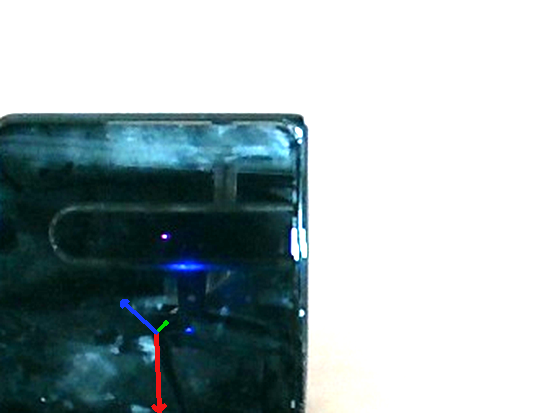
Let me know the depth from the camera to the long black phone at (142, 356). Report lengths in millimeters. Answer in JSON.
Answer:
{"answer_mm": 123}
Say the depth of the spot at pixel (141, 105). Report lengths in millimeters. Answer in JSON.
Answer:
{"answer_mm": 185}
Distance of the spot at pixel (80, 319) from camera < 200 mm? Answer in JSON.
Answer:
{"answer": true}
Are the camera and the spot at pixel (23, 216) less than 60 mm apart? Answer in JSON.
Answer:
{"answer": false}
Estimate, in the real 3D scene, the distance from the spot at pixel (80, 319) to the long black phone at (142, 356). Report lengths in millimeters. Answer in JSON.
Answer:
{"answer_mm": 15}
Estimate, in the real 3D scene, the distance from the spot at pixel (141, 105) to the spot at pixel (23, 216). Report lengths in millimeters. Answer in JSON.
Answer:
{"answer_mm": 73}
